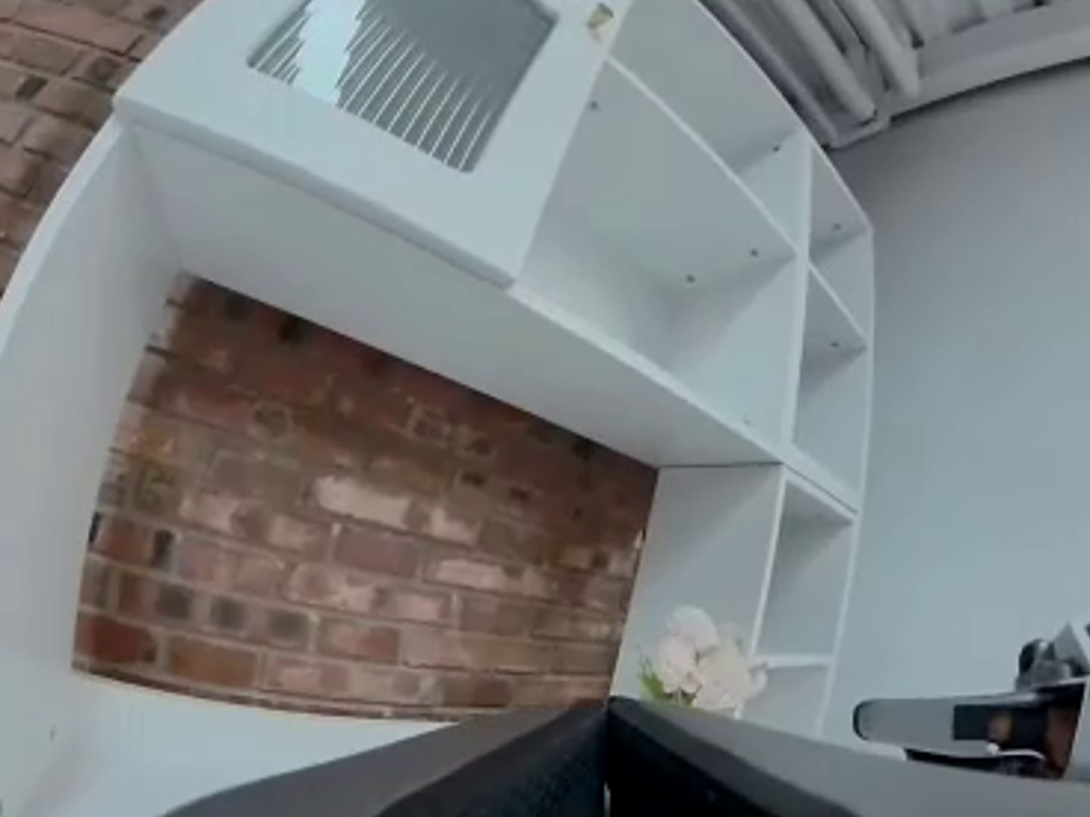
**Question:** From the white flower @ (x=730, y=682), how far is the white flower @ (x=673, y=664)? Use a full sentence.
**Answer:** From the white flower @ (x=730, y=682) to the white flower @ (x=673, y=664) it is 2.4 in.

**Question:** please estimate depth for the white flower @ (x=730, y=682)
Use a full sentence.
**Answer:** The white flower @ (x=730, y=682) lies at roughly 16.7 in from the camera.

